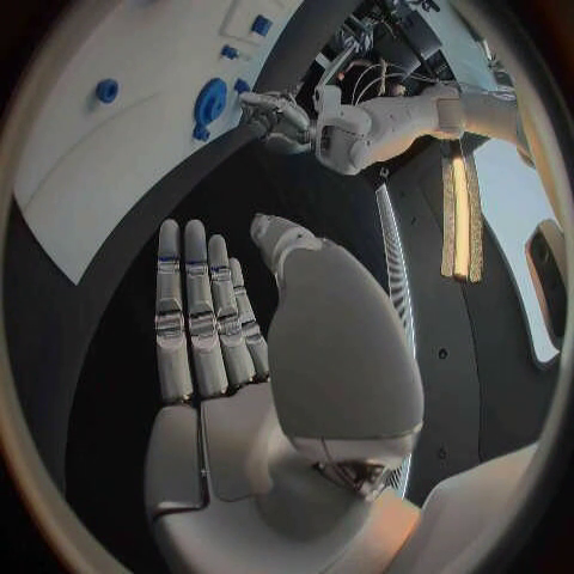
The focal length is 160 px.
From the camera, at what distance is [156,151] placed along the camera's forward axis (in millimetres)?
133

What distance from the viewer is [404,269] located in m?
1.522

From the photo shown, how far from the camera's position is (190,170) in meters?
0.255

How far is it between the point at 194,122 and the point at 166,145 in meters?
0.053

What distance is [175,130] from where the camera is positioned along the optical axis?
5.63 inches

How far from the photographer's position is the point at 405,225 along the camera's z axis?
1741mm

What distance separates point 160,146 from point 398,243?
229.2cm

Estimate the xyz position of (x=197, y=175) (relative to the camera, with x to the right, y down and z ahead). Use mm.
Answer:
(-189, -200, 298)

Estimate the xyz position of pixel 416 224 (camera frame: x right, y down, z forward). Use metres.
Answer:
(1.726, -0.648, 1.590)

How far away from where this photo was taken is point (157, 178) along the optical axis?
16.8cm

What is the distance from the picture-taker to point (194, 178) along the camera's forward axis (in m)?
0.292

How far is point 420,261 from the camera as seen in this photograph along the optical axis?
1.388 metres

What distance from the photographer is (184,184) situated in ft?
0.876

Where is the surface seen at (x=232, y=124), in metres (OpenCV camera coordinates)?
(-0.111, -0.289, 0.280)
